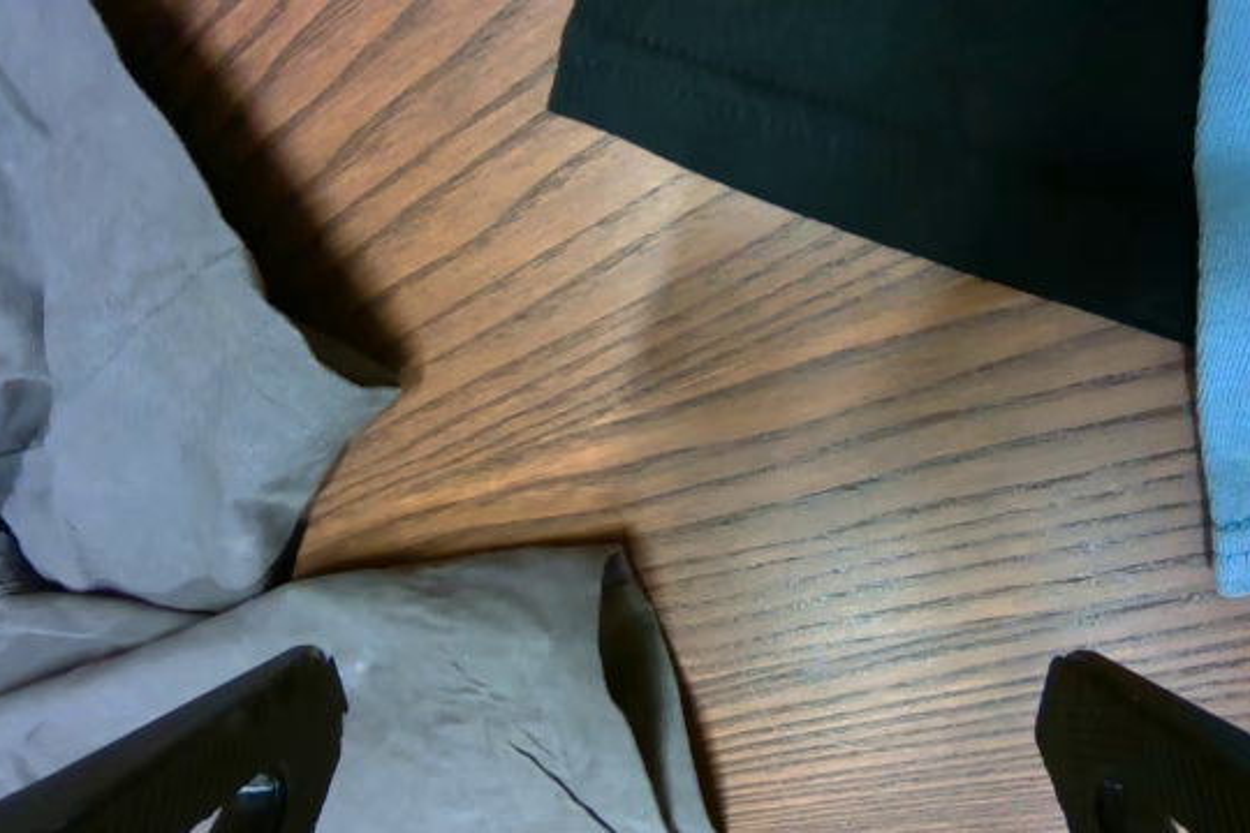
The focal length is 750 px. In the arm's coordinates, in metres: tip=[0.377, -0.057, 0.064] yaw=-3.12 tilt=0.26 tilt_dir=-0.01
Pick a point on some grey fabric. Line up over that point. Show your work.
Grey fabric: at (489, 741)
Going straight down, the gripper lands at: (779, 445)
Offset right in the image ≈ -0.074 m
Offset up in the image ≈ -0.095 m
Image right, in the arm's axes = (cos(yaw), sin(yaw)) = (cos(-3.12), sin(-3.12)) = (-1.000, -0.022)
Image up, in the arm's axes = (-sin(yaw), cos(yaw)) = (0.022, -1.000)
Move = offset right * image right + offset up * image up = -0.074 * (-1.000, -0.022) + (-0.095) * (0.022, -1.000) = (0.072, 0.097) m
Target = tip + move = (0.377, -0.057) + (0.072, 0.097) = (0.449, 0.040) m
Distance to move = sqrt(0.072^2 + 0.097^2) = 0.121 m
Lined up to begin with (within 0.02 m)? 0.121 >= 0.02, so no
